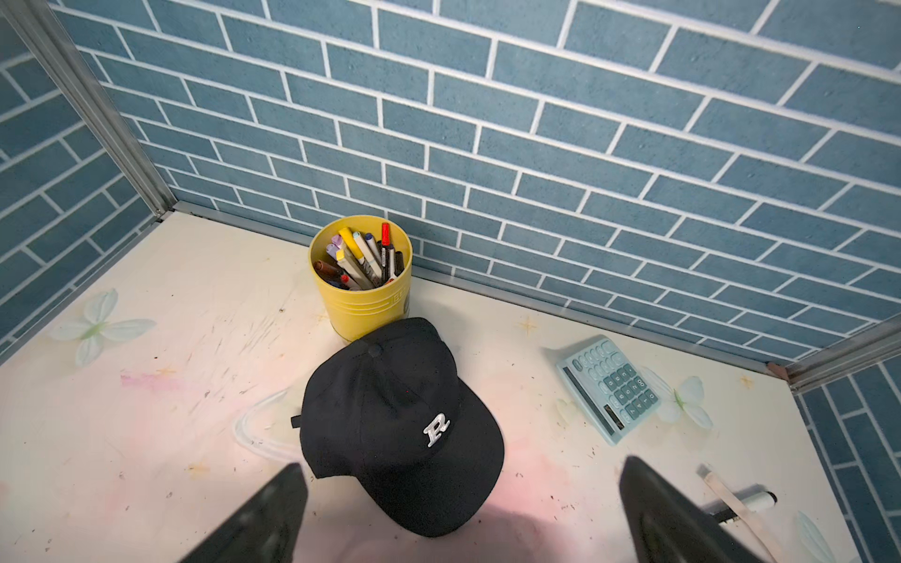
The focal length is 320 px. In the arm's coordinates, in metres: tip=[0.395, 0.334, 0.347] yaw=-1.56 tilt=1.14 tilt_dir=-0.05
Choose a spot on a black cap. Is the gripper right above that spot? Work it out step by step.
Black cap: at (395, 425)
Spot straight below the gripper: (417, 539)
Offset right in the image ≈ -0.033 m
Offset up in the image ≈ 0.086 m
Image right, in the arm's axes = (cos(yaw), sin(yaw)) = (cos(-1.56), sin(-1.56)) = (0.011, -1.000)
Image up, in the arm's axes = (-sin(yaw), cos(yaw)) = (1.000, 0.011)
Move = offset right · image right + offset up · image up = -0.033 · (0.011, -1.000) + 0.086 · (1.000, 0.011) = (0.086, 0.034) m
Goal = tip + move = (0.395, 0.334) + (0.086, 0.034) = (0.481, 0.368) m
Distance to move = √(0.086² + 0.034²) = 0.092 m
Lined up (within 0.02 m)? 0.092 ≥ 0.02, so no
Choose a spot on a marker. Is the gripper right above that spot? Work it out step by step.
Marker: at (348, 264)
Spot straight below the gripper: (417, 539)
Offset right in the image ≈ -0.109 m
Offset up in the image ≈ 0.244 m
Image right, in the arm's axes = (cos(yaw), sin(yaw)) = (cos(-1.56), sin(-1.56)) = (0.011, -1.000)
Image up, in the arm's axes = (-sin(yaw), cos(yaw)) = (1.000, 0.011)
Move = offset right · image right + offset up · image up = -0.109 · (0.011, -1.000) + 0.244 · (1.000, 0.011) = (0.243, 0.112) m
Goal = tip + move = (0.395, 0.334) + (0.243, 0.112) = (0.638, 0.446) m
Distance to move = √(0.243² + 0.112²) = 0.268 m
Lined up (within 0.02 m)? 0.268 ≥ 0.02, so no
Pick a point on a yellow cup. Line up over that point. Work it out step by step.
Yellow cup: at (361, 311)
Spot straight below the gripper: (417, 539)
Offset right in the image ≈ -0.087 m
Offset up in the image ≈ 0.196 m
Image right, in the arm's axes = (cos(yaw), sin(yaw)) = (cos(-1.56), sin(-1.56)) = (0.011, -1.000)
Image up, in the arm's axes = (-sin(yaw), cos(yaw)) = (1.000, 0.011)
Move = offset right · image right + offset up · image up = -0.087 · (0.011, -1.000) + 0.196 · (1.000, 0.011) = (0.195, 0.089) m
Goal = tip + move = (0.395, 0.334) + (0.195, 0.089) = (0.590, 0.423) m
Distance to move = √(0.195² + 0.089²) = 0.214 m
Lined up already (within 0.02 m)? 0.214 ≥ 0.02, so no
